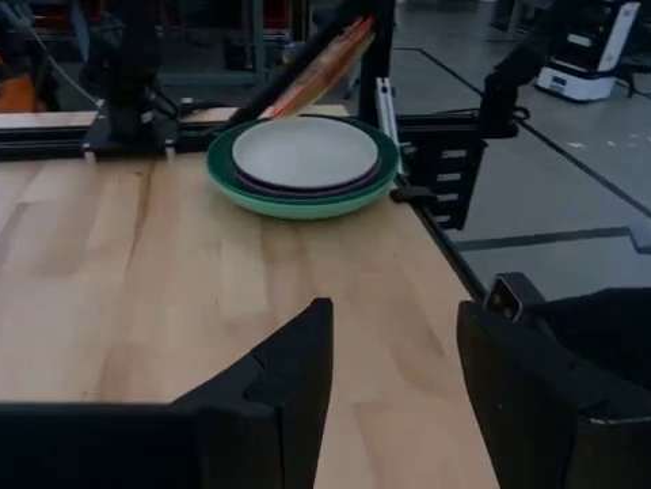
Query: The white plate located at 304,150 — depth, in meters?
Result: 0.601 meters
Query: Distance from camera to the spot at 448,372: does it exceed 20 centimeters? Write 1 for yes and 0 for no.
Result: 1
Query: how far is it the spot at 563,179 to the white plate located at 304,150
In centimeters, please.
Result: 245.8 centimeters
